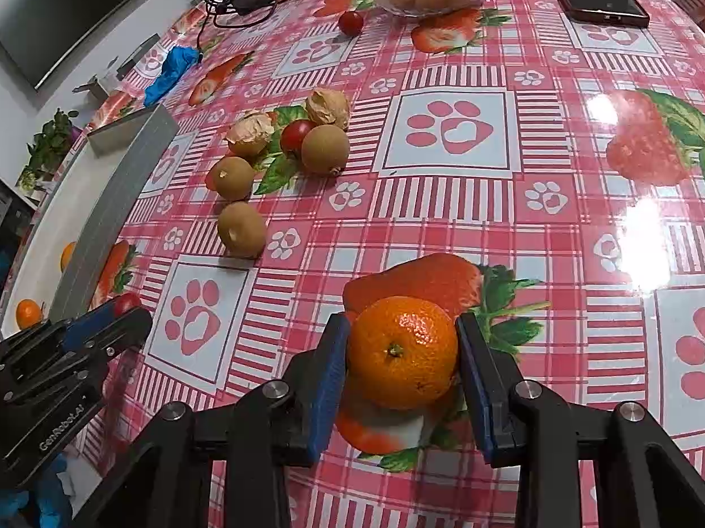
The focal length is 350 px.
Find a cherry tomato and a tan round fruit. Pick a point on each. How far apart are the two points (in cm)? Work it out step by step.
Cherry tomato: pixel (296, 131), depth ≈ 18.4 cm
Tan round fruit: pixel (239, 225), depth ≈ 15.7 cm
Offset across the image ≈ 5.7 cm
Depth offset = 18.4 − 15.7 = 2.7 cm
Distance = √(offset across the image² + depth offset²) = √(5.7² + 2.7²) = 6.3 cm
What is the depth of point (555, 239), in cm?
13.6
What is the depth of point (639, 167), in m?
0.142
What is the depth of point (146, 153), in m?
0.242
